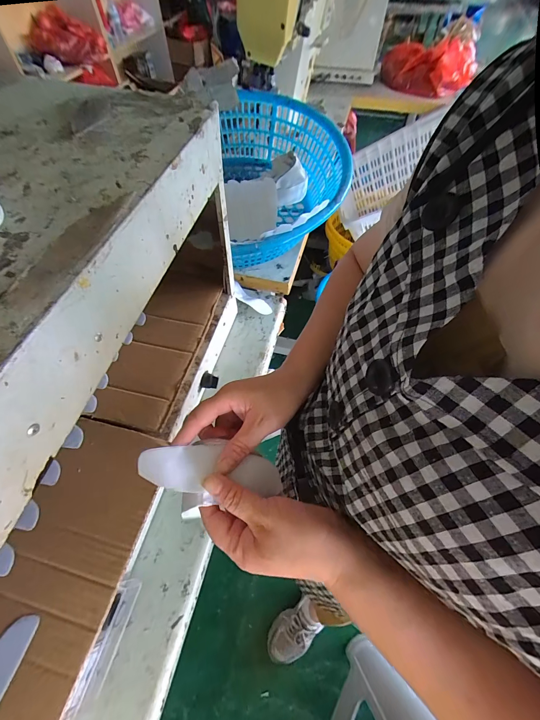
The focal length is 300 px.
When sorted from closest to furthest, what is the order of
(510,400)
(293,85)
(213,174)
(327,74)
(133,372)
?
(510,400), (213,174), (133,372), (293,85), (327,74)

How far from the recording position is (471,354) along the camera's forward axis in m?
0.17

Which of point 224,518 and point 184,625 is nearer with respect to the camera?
point 224,518

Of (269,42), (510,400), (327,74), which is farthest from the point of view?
(327,74)

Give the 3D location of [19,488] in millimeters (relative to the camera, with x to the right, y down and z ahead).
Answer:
(-167, 86, 199)

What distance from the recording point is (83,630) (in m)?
0.33

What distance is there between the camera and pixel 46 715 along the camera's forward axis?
0.29 meters

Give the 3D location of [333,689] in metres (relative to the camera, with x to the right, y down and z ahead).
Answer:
(0.187, 0.976, 0.882)

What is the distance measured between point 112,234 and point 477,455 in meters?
0.28

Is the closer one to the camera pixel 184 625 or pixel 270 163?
pixel 184 625

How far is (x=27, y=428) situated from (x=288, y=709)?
1191 millimetres

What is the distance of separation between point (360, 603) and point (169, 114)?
1.602 ft

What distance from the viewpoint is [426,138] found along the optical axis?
1.23 metres

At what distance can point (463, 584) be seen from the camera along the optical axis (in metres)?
0.15

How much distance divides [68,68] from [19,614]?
2067 mm

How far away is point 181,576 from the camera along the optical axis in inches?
17.10

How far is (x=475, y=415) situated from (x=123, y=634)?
0.51 metres

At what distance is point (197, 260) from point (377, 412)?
0.50 m

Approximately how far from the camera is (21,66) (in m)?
1.29

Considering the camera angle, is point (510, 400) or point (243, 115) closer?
point (510, 400)

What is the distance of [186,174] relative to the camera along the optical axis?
0.32m

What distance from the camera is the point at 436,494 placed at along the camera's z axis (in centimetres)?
15.8

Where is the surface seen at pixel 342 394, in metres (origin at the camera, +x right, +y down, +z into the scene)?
(0.056, 0.027, 0.233)
